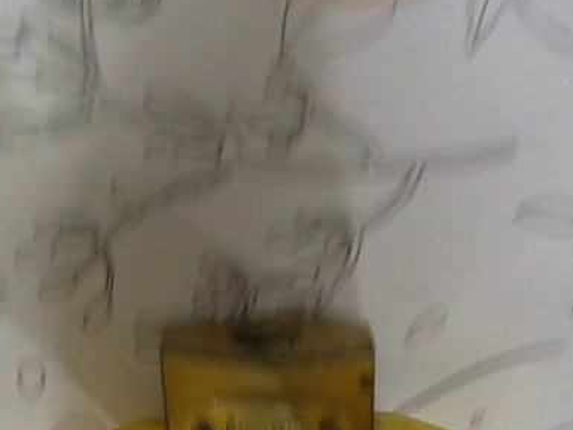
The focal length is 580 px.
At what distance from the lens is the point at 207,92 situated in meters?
0.077

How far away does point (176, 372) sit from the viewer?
81 millimetres

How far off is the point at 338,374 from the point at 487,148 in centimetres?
3.7

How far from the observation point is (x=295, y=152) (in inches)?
3.16

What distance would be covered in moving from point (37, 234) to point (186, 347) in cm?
2.7

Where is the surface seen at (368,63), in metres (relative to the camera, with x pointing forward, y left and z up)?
(0.078, -0.011, 0.020)

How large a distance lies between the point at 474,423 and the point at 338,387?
29mm

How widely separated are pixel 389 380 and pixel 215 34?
0.058m

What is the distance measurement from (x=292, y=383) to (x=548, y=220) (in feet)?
0.142

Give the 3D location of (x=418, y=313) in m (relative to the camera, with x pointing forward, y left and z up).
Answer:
(0.088, -0.020, -0.015)

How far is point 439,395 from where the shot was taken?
0.304 ft

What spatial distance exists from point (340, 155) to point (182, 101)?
0.023 m

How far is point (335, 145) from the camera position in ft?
0.264

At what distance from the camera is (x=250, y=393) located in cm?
7.9

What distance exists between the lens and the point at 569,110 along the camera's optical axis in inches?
3.18

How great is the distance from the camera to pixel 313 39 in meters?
0.076

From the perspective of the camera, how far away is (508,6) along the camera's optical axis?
3.02 inches

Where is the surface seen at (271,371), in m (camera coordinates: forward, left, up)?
(0.078, 0.002, -0.021)
